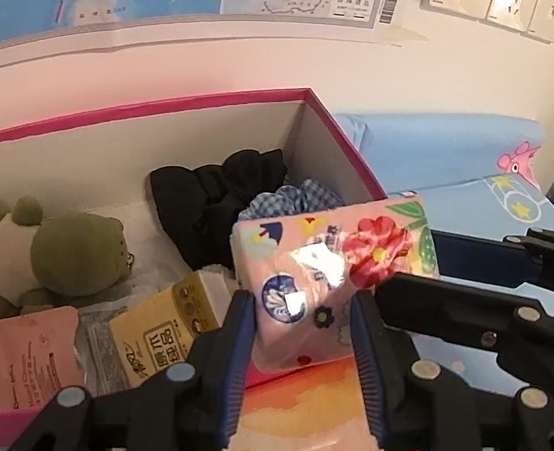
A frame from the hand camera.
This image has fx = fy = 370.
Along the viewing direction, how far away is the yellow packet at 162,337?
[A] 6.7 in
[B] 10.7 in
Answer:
A
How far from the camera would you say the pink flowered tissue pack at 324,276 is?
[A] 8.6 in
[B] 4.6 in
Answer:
B
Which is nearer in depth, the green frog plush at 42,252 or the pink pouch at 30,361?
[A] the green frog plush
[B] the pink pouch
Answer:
B
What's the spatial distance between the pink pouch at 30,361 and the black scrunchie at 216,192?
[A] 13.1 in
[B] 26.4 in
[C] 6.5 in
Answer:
C
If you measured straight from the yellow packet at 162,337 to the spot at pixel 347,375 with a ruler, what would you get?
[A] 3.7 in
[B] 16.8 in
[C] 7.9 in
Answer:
A
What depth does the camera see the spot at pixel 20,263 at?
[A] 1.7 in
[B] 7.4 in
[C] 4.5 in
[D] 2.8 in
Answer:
B
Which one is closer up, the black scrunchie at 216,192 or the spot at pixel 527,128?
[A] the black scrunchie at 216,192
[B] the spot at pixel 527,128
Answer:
A
